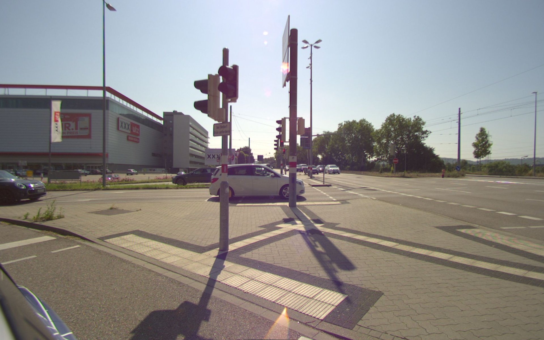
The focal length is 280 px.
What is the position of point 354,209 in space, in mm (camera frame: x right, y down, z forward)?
(2773, 1243, 8997)

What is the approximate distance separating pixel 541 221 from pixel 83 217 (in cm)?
1163

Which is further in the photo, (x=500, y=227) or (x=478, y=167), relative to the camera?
(x=478, y=167)

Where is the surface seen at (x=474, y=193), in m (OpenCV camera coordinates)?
(9.45, 1.07, 12.94)

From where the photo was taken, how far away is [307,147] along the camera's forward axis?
30267mm

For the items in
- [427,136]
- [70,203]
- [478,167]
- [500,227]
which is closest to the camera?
[500,227]

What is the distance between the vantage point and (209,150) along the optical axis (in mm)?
74562

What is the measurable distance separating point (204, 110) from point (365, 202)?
23.6ft

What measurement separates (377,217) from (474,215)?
273cm

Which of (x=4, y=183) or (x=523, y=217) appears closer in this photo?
(x=523, y=217)

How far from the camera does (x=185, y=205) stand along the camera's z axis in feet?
33.0

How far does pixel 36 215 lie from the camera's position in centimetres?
840

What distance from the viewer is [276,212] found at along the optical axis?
354 inches

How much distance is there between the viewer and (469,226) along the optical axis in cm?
627

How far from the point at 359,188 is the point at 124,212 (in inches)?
499

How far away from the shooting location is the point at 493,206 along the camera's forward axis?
29.5 feet

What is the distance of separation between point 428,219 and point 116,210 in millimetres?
8957

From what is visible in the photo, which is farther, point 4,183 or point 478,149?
point 478,149

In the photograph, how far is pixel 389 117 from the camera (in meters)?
73.0

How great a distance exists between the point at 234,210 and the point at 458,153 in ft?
192

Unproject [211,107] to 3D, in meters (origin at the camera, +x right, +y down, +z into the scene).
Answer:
(-0.99, -1.07, 5.01)

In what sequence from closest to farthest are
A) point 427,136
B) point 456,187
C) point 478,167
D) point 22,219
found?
point 22,219, point 456,187, point 478,167, point 427,136

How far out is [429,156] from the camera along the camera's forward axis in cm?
6378
